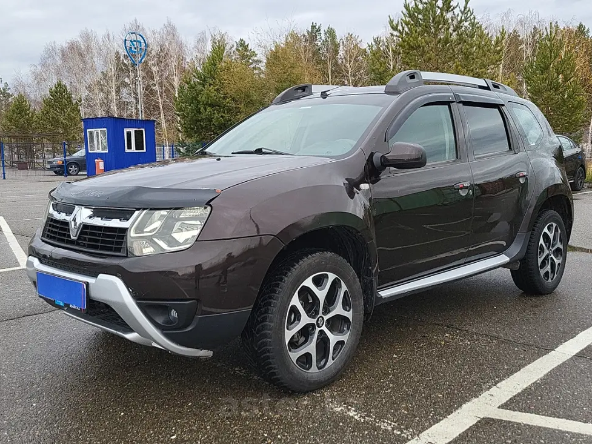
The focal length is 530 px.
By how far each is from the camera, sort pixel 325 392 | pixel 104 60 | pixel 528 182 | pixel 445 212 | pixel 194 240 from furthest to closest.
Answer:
pixel 104 60 → pixel 528 182 → pixel 445 212 → pixel 325 392 → pixel 194 240

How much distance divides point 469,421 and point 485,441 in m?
0.17

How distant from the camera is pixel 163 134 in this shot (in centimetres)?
5161

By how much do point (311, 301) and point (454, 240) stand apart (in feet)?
4.47

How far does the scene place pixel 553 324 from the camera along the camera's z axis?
3893mm

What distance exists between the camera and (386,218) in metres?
3.14

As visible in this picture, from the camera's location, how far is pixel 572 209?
4.85 meters

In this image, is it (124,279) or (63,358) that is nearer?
(124,279)

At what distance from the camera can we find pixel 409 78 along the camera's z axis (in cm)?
374

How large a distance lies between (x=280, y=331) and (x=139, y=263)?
0.75 m

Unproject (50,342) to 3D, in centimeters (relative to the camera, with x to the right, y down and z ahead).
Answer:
(-165, 81, 355)

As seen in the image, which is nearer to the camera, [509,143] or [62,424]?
[62,424]

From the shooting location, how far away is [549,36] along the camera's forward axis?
29.5m

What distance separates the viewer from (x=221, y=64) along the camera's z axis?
1186 inches

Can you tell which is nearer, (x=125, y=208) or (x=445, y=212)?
(x=125, y=208)

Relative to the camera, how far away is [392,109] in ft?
11.1

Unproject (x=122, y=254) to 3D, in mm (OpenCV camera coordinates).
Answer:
(-799, 148, 2429)

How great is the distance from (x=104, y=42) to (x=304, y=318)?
202ft

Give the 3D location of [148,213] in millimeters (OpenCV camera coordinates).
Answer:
(-679, -39, 2438)

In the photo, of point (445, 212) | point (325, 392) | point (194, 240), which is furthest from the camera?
point (445, 212)

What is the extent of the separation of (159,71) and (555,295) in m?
56.4

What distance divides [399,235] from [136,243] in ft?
5.20

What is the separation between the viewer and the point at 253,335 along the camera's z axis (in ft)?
8.50
